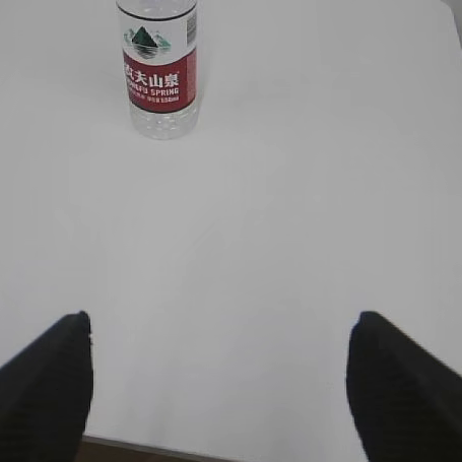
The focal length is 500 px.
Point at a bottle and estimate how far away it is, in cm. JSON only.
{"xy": [157, 27], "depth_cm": 37.1}
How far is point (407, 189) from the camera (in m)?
0.434
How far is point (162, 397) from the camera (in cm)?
32.0
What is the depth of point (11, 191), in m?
0.415
